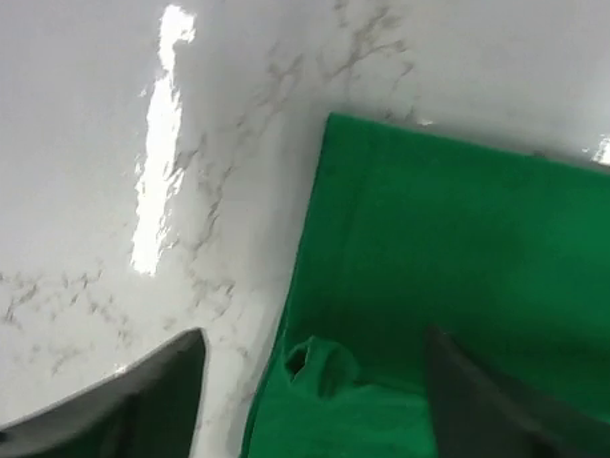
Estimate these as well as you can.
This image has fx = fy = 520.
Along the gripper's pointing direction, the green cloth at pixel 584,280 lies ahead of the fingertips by 5.7 cm.
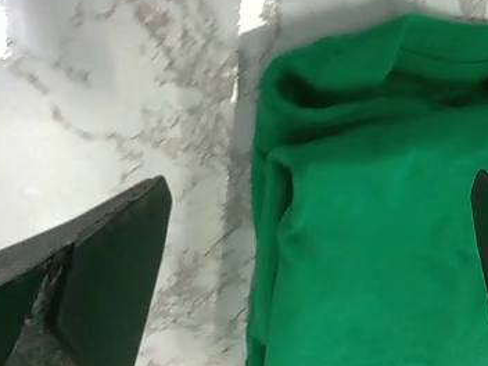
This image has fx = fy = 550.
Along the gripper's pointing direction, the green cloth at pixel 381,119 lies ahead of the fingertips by 3.6 cm.
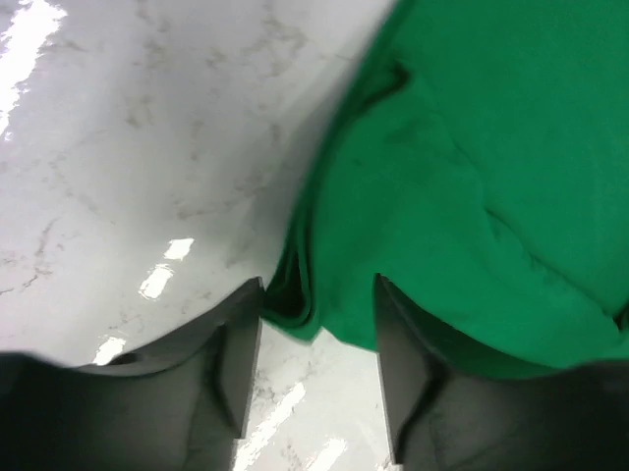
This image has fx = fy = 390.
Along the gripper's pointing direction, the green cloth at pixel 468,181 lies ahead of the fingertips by 6.6 cm.
